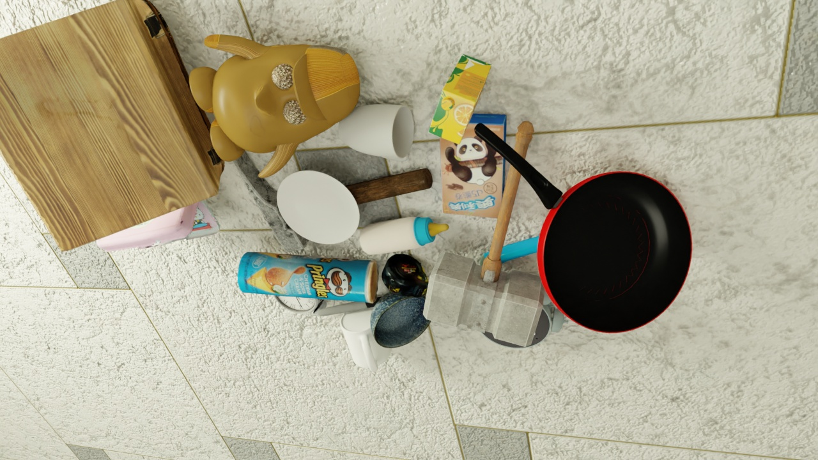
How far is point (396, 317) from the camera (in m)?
0.977
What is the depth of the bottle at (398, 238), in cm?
91.3
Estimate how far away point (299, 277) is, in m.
0.953
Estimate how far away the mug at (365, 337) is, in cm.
105.1
